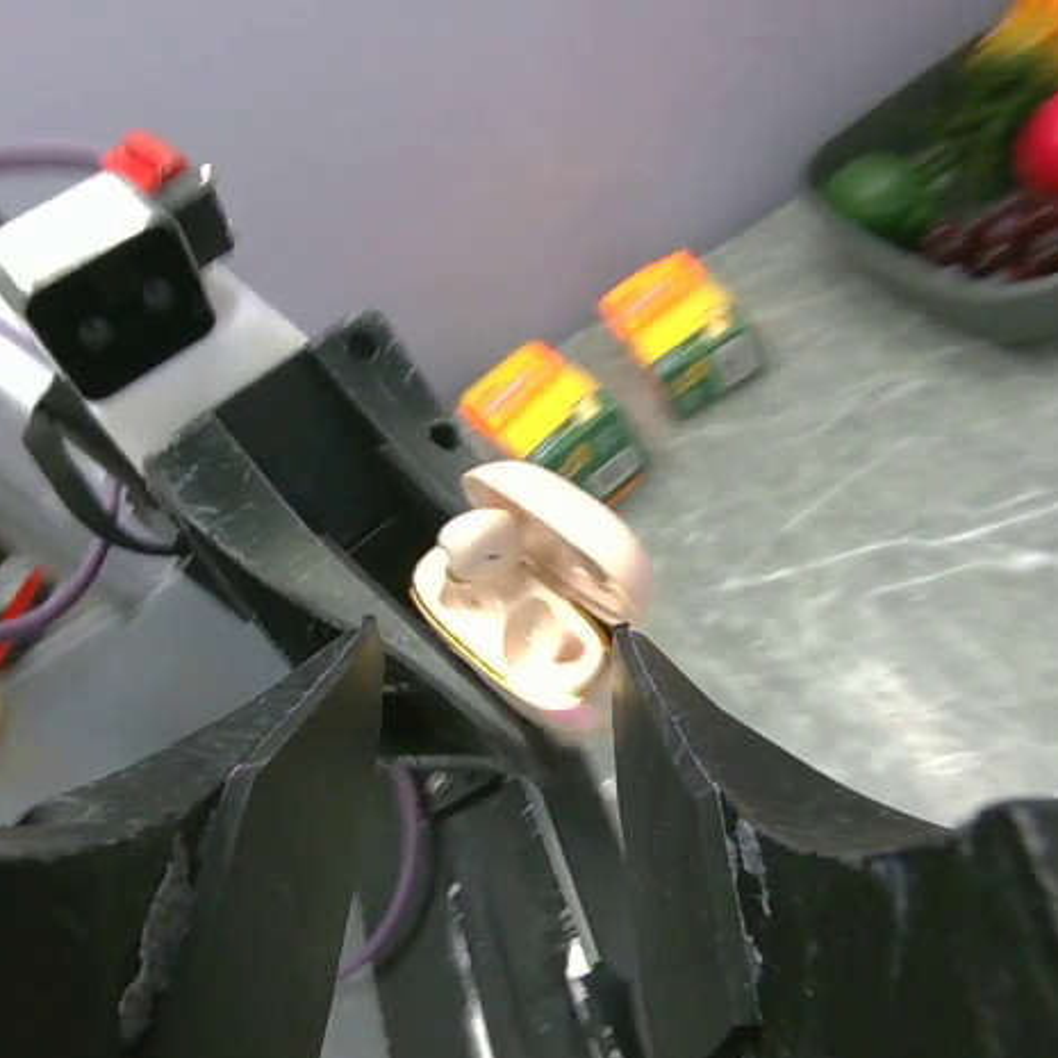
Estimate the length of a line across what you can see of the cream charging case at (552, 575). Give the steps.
Real span ≈ 4.3 cm
Edges: (486, 679), (600, 503)
Span in pixels = √((600 - 486)² + (679 - 503)²) = 210 px
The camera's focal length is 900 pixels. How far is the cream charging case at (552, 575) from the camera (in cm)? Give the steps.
Depth = focal length · real span / span in pixels = 900 · 4.3 / 210 = 18.4 cm
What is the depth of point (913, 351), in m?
0.589
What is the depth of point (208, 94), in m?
0.607
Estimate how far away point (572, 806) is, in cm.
51.0
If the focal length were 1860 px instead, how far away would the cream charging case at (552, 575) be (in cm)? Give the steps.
Depth = focal length · real span / span in pixels = 1860 · 4.3 / 210 = 38.1 cm
